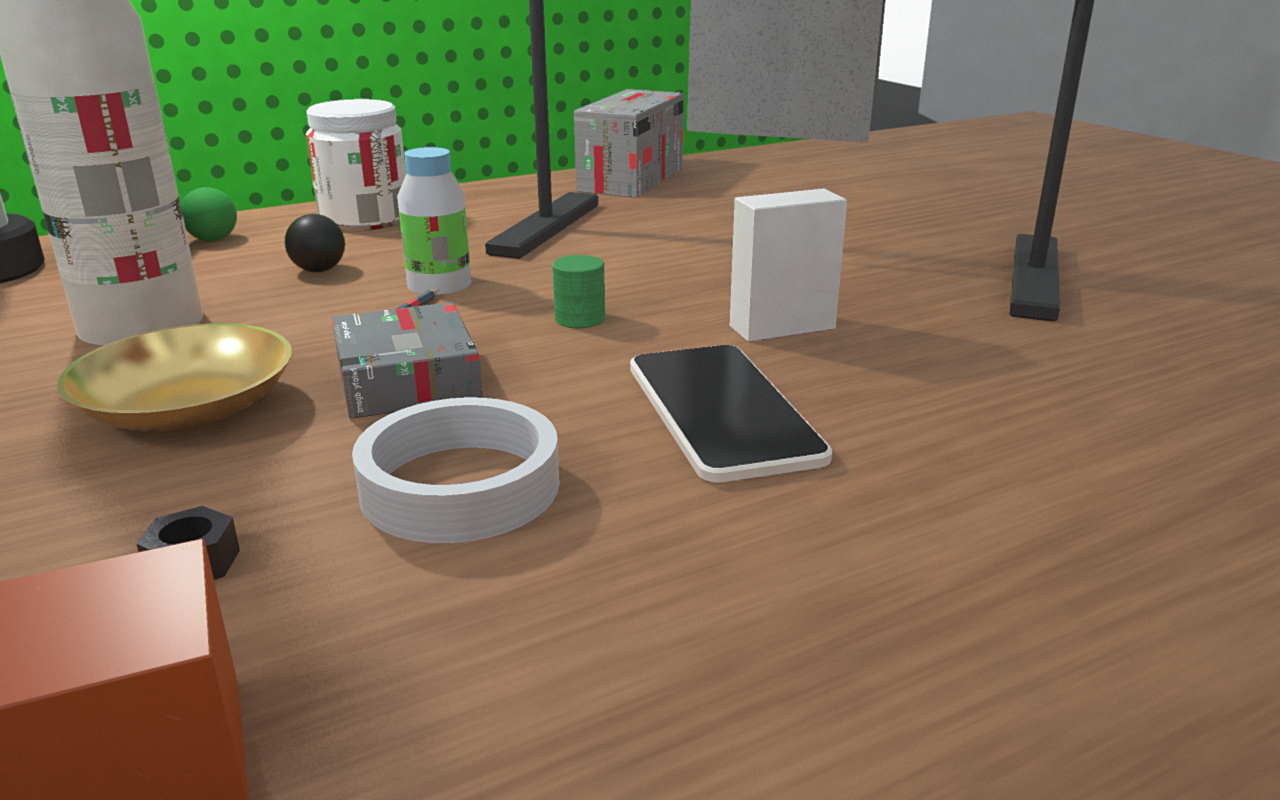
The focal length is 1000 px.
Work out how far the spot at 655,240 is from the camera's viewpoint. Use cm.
81.4 centimetres
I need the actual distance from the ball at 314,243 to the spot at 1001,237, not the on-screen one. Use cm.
53.9 centimetres
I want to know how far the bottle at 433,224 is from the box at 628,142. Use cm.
28.9 centimetres
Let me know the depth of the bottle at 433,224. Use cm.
68.1 centimetres
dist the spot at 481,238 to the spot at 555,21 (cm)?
62.3 centimetres
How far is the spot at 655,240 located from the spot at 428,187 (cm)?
20.9 centimetres
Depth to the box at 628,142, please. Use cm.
91.1 centimetres
